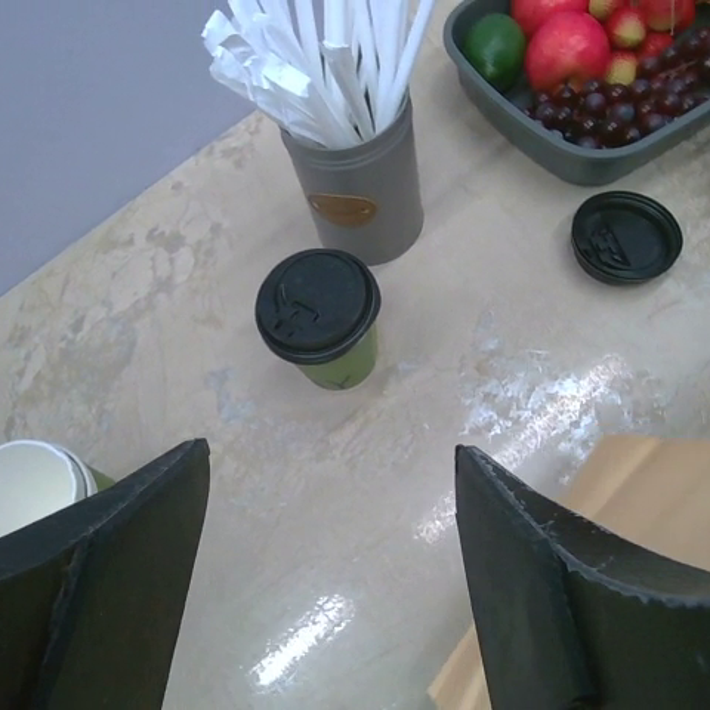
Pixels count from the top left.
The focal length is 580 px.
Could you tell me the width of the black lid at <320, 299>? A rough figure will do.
Roughly 9 cm
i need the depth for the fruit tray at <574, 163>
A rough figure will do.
Roughly 51 cm
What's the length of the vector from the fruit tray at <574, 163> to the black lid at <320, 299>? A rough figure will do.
Roughly 27 cm
